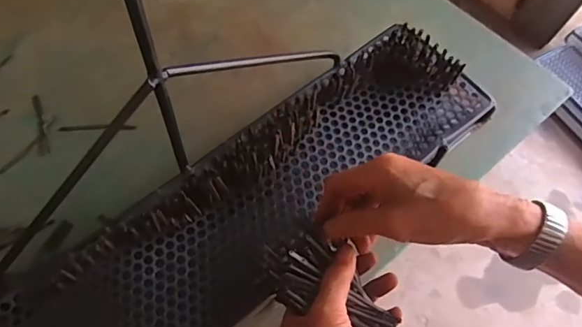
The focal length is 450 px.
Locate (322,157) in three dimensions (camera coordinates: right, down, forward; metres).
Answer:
(0.030, -0.006, 0.468)

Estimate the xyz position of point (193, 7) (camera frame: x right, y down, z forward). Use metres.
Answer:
(-0.147, -0.232, 0.660)

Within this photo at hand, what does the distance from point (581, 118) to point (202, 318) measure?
50.78 inches

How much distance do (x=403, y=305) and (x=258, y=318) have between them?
0.727 meters

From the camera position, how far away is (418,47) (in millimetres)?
524

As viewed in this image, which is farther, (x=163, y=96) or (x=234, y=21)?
(x=234, y=21)

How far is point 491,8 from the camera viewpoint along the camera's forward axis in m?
1.625

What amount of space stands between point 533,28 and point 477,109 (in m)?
1.283

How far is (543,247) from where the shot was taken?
0.325m

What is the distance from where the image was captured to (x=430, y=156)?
1.576 feet

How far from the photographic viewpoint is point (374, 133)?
491mm

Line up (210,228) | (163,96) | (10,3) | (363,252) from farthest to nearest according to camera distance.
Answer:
(10,3) > (210,228) > (363,252) > (163,96)

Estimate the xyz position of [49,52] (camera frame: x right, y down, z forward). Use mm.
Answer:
(-338, -156, 600)

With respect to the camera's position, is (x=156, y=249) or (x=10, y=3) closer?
(x=156, y=249)

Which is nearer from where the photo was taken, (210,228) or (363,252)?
(363,252)

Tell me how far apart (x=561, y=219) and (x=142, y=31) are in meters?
0.309

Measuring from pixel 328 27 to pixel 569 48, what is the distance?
3.547 ft

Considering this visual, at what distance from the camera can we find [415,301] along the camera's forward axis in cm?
111.3

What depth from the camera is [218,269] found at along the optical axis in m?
0.412

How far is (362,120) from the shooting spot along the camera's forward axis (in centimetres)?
49.5

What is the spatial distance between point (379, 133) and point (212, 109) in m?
0.218

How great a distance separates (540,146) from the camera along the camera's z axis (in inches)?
52.48

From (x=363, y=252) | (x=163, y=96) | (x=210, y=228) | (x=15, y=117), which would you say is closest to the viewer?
(x=163, y=96)
